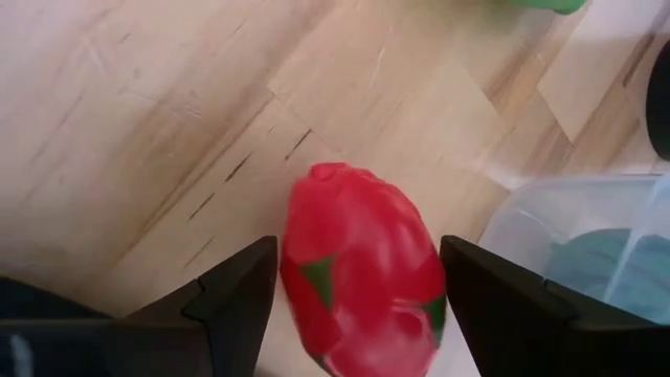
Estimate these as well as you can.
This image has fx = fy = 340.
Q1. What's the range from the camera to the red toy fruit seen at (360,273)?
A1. About 9 cm.

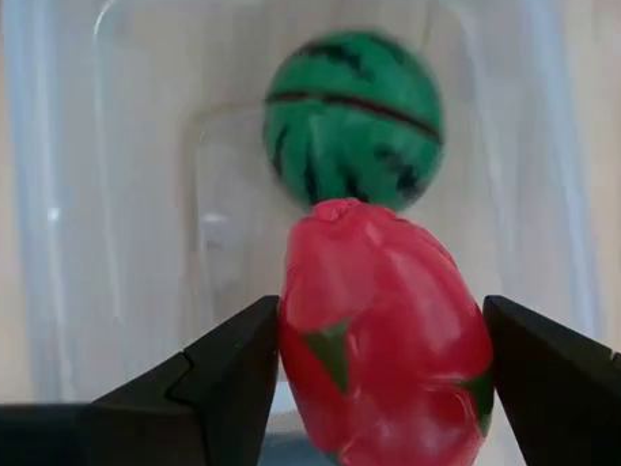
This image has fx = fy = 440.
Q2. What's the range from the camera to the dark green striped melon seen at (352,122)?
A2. About 12 cm.

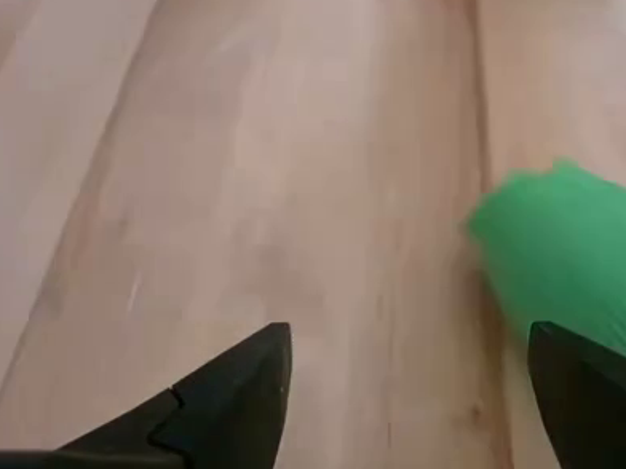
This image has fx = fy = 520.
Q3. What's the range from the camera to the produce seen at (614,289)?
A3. About 12 cm.

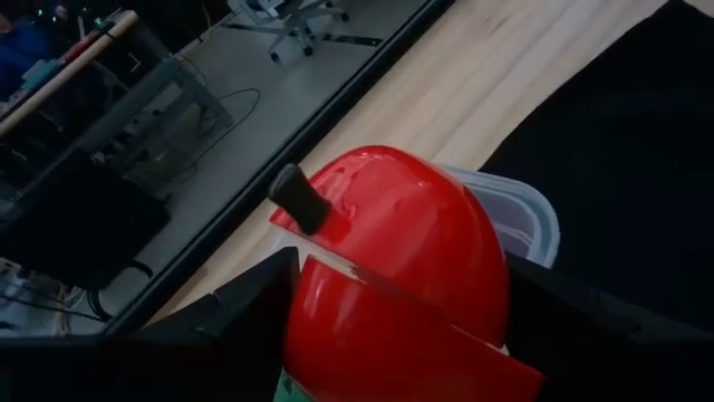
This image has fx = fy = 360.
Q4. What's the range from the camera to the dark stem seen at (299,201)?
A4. About 8 cm.

